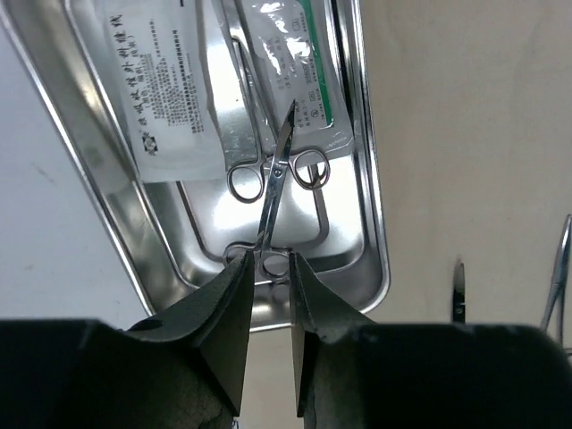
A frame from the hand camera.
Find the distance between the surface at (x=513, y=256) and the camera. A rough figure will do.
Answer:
25 centimetres
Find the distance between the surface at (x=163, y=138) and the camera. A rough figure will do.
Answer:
21 centimetres
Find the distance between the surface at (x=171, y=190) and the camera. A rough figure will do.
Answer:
23 centimetres
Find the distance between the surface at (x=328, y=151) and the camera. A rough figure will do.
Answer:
21 centimetres
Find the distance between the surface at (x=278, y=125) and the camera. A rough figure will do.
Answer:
21 centimetres
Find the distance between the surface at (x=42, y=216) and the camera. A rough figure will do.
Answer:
25 centimetres
